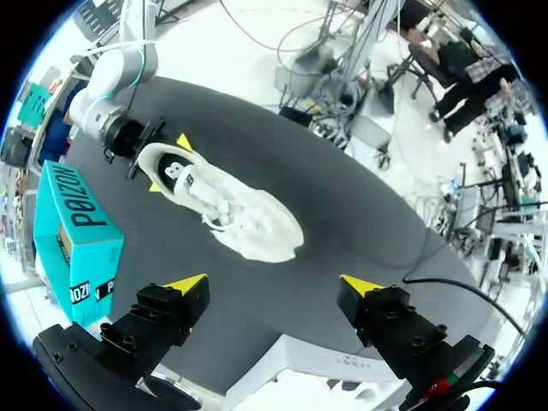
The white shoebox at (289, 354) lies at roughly 24 cm from the camera.
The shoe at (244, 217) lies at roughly 23 cm from the camera.
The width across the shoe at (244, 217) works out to 8 cm.
